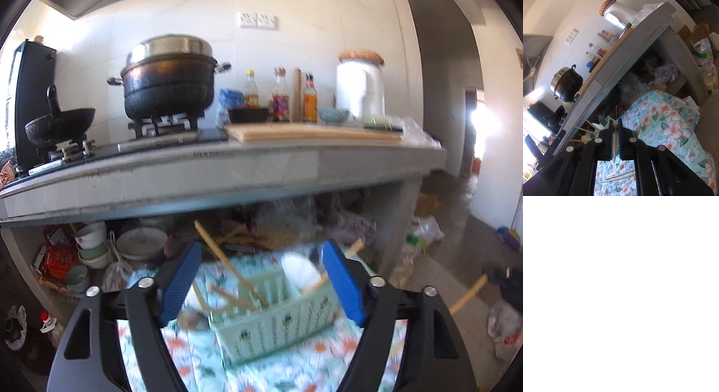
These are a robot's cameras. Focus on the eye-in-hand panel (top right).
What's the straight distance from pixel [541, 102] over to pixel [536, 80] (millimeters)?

I get 362mm.

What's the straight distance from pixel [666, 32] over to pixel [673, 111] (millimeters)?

I get 403mm.

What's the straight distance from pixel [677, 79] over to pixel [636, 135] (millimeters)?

I get 446mm.

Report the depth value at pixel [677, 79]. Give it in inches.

The depth is 20.7in.

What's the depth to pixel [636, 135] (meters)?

About 0.360m from the camera.

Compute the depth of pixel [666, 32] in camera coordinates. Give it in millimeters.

About 358mm.

